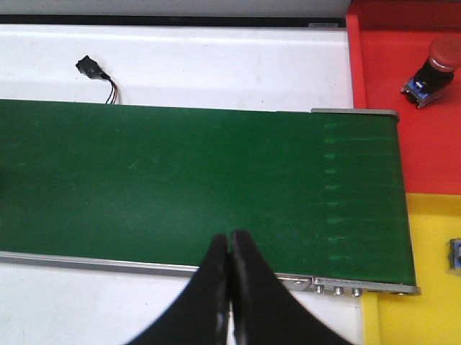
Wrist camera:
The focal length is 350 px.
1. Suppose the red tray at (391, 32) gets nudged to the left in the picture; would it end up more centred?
Yes.
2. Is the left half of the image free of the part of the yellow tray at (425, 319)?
Yes.
